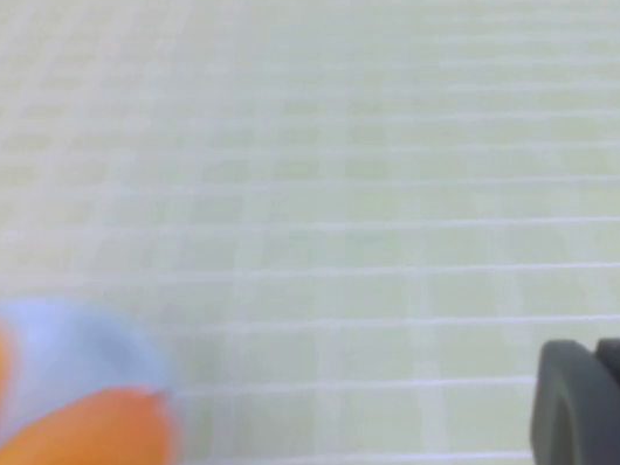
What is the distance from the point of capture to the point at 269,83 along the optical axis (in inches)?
23.45

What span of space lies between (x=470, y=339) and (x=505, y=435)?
6.1 centimetres

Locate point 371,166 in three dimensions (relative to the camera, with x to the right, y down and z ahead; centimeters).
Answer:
(4.4, -4.7, 50.4)

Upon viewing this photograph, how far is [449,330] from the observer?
1.260 feet

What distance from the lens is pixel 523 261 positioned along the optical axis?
0.426 meters

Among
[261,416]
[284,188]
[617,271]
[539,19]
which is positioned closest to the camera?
[261,416]

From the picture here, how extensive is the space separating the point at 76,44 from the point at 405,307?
0.417 m

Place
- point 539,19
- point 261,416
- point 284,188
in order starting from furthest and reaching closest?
point 539,19, point 284,188, point 261,416

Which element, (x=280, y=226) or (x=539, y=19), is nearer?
(x=280, y=226)

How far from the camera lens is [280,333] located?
0.384m

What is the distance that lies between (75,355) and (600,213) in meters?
0.331

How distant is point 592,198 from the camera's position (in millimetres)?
472

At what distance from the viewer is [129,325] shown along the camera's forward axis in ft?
1.283

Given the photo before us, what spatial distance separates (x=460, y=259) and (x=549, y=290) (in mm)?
54

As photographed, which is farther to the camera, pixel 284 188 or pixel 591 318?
pixel 284 188

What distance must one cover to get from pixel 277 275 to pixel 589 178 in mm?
230

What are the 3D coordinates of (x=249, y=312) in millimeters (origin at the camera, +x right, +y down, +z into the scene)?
(-34, 45, 397)

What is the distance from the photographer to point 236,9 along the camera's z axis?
69.9 centimetres

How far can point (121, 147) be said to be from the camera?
52.6cm

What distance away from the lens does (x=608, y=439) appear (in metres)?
0.082

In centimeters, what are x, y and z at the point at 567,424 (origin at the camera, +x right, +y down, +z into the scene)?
(3.5, 2.7, 9.7)

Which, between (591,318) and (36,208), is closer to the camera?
(591,318)

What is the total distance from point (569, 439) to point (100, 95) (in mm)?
546
